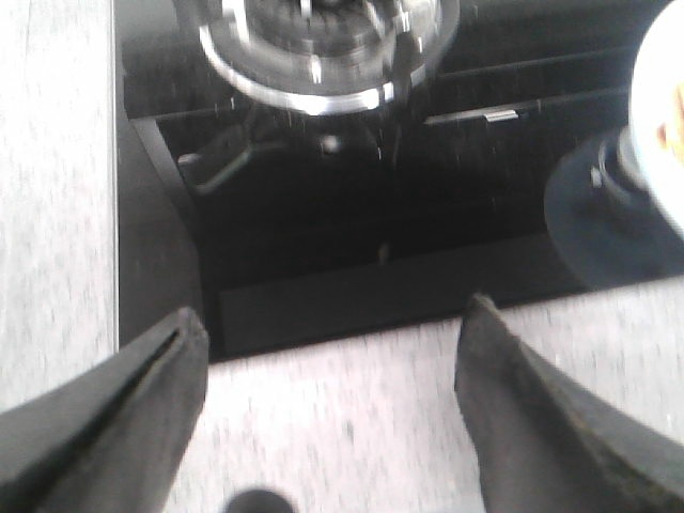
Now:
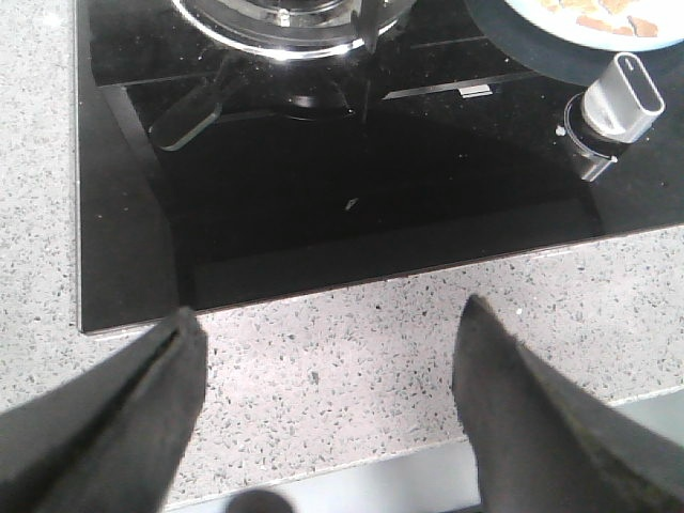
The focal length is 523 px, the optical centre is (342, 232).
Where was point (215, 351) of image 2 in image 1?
[249, 399]
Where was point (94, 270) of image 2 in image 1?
[132, 317]
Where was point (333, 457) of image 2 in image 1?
[369, 509]
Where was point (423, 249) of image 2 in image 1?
[457, 294]
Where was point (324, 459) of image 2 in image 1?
[359, 510]
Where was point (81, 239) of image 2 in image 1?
[119, 286]
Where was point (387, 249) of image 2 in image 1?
[420, 294]
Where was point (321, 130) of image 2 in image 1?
[352, 174]
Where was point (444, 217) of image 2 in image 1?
[477, 261]
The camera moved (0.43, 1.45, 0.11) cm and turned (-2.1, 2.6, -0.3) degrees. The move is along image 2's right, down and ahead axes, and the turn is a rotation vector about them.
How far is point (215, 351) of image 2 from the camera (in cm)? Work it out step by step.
In image 1: (249, 399)
Lens distortion: small
Corrected for the turn = (249, 399) rotated by (2.1, -2.6, 0.3) degrees = (225, 379)
Disparity in y = 379 - 351 = 28 px
Pixels from centre = 379 - 232 = 147 px
Depth = (focal length * move down - pixels from centre * move ahead) / disparity = (523 * 1.45 - 147 * 0.11) / 28 = (758.35 - 16.17) / 28 = 742.18 / 28 = 26.5 cm
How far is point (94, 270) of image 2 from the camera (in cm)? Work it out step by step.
In image 1: (132, 317)
Lens distortion: small
Corrected for the turn = (132, 317) rotated by (2.1, -2.6, 0.3) degrees = (105, 298)
Disparity in y = 298 - 270 = 28 px
Pixels from centre = 298 - 232 = 66 px
Depth = (focal length * move down - pixels from centre * move ahead) / disparity = (523 * 1.45 - 66 * 0.11) / 28 = (758.35 - 7.26) / 28 = 751.09 / 28 = 26.8 cm
